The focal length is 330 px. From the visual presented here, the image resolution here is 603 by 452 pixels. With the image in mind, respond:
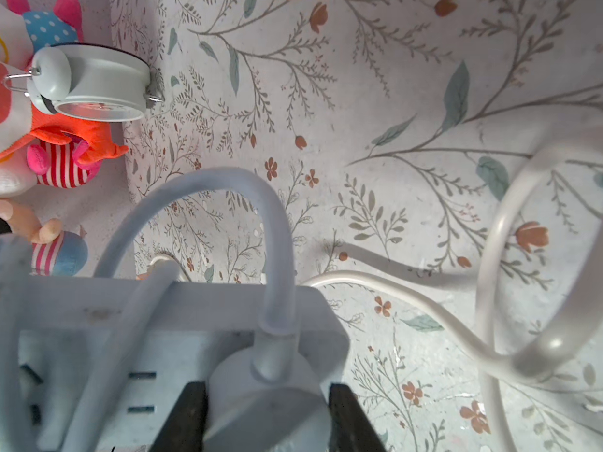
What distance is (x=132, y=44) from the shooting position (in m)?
0.433

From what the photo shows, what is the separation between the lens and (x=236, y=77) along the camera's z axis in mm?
280

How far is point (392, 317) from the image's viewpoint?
21.0 centimetres

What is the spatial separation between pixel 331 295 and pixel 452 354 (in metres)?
0.084

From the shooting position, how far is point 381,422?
0.230 metres

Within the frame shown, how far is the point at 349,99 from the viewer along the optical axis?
0.671 feet

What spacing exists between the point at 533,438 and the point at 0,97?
21.72 inches

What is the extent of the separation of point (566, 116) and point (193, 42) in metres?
0.315

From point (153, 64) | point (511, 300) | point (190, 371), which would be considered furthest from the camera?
point (153, 64)

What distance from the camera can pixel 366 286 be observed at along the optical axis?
220 millimetres

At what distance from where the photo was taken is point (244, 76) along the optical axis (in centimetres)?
27.2

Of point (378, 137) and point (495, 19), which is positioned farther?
point (378, 137)

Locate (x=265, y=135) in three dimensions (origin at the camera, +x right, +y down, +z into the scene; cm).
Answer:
(-3.1, -7.0, 26.6)

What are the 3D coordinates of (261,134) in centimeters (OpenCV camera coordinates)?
(-3.5, -7.2, 26.9)

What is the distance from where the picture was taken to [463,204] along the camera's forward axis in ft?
0.556

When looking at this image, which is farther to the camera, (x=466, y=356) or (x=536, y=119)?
(x=466, y=356)

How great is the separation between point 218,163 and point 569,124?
267 mm
